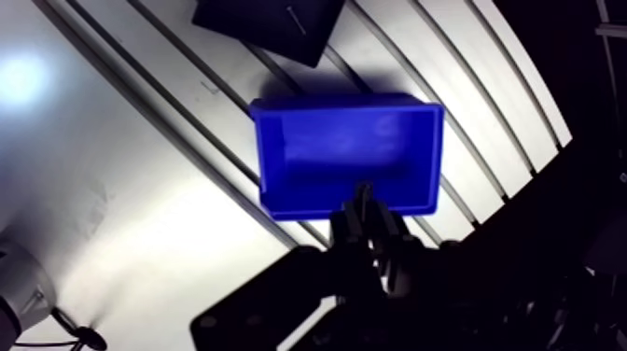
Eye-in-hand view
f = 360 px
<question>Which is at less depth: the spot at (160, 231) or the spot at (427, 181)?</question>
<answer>The spot at (427, 181)</answer>
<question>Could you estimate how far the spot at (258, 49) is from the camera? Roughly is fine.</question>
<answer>Approximately 13 inches</answer>
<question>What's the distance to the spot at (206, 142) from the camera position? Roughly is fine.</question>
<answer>Approximately 15 inches</answer>
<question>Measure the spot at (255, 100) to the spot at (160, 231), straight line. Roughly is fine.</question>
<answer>Approximately 8 inches</answer>
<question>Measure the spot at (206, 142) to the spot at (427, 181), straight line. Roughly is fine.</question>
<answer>Approximately 9 inches</answer>
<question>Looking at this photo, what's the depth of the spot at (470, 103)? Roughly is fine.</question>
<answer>Approximately 14 inches</answer>
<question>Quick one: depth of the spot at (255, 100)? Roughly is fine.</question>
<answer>Approximately 13 inches</answer>
